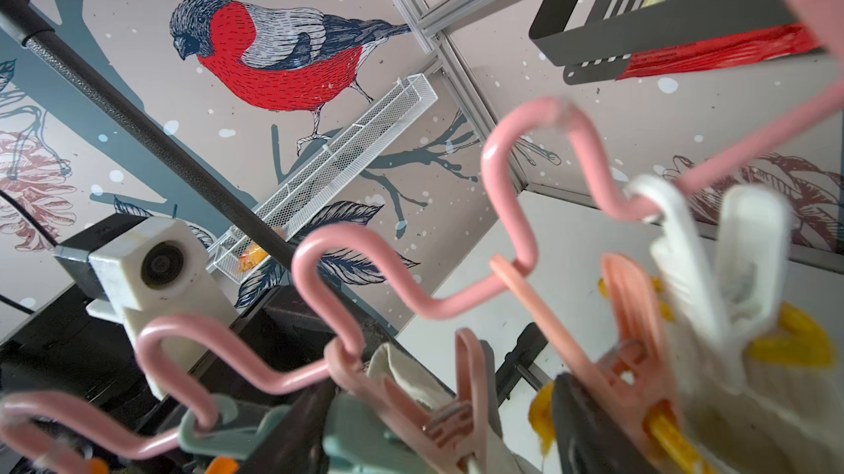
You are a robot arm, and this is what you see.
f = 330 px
What is the distance between the camera and the teal clothespin near (246,424) (centimetres)? Format: JSON
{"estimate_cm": 12.4}

Which side would I find the teal clothespin near (246,424) on relative to my fingers, left or right? Format: JSON
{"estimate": "left"}

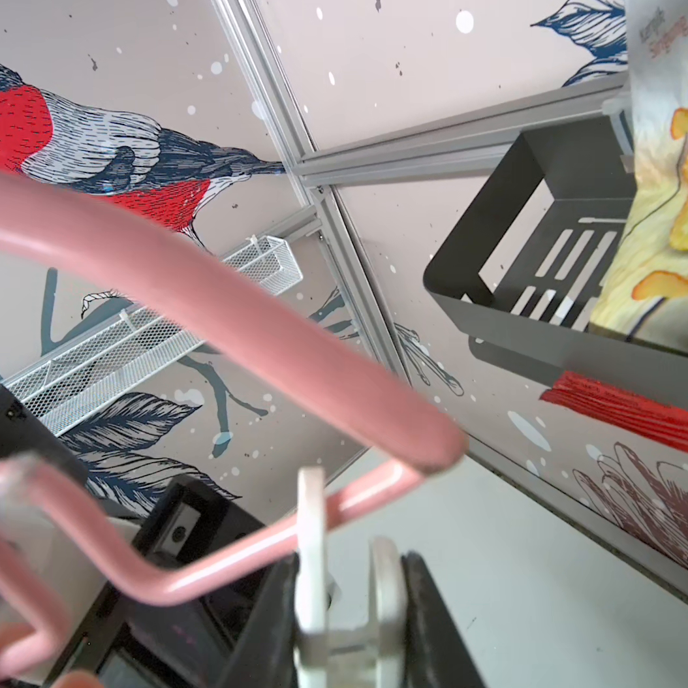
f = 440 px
What is the distance between the camera and the white clothespin near (350,662) (centimetres)? Format: JSON
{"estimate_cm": 7.6}

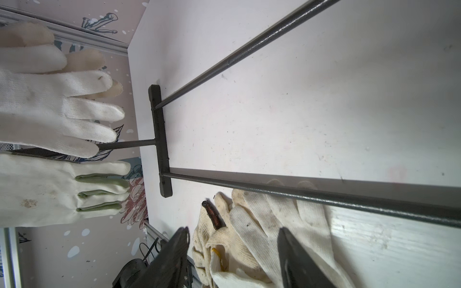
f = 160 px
What is the distance between the camera and the stained canvas glove near (50,191) (centimetres)? Format: JSON
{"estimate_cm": 24.6}

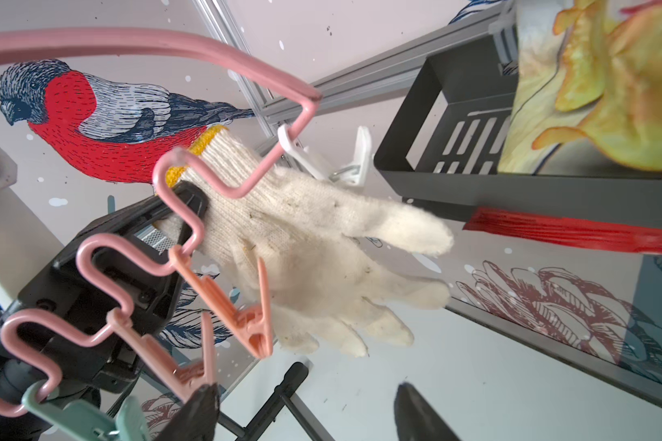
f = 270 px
What is the distance between the camera and the canvas glove (centimetres)? Format: JSON
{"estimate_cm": 16.7}

